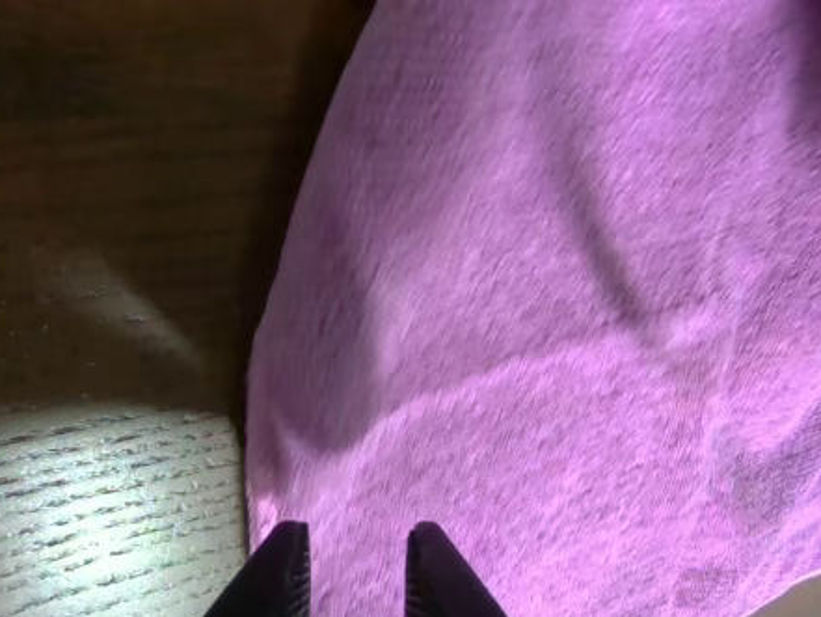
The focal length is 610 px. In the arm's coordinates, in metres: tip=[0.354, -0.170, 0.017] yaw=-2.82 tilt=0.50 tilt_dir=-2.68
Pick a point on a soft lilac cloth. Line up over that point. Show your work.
Soft lilac cloth: pixel (594, 355)
Going straight down, the gripper lands at: (283, 466)
Error right in the picture ≈ 0.083 m
Error up in the picture ≈ 0.006 m
Picture right, in the arm's axes = (cos(yaw), sin(yaw)) = (cos(-2.82), sin(-2.82)) = (-0.949, -0.316)
Picture up, in the arm's axes = (-sin(yaw), cos(yaw)) = (0.316, -0.949)
Move = error right × picture right + error up × picture up = 0.083 × (-0.949, -0.316) + 0.006 × (0.316, -0.949) = (-0.077, -0.032) m
New position = tip + move = (0.354, -0.170) + (-0.077, -0.032) = (0.277, -0.202) m
Length of the move = √((-0.077)² + (-0.032)²) = 0.083 m
Lined up to begin with (within 0.02 m)? 0.083 ≥ 0.02, so no
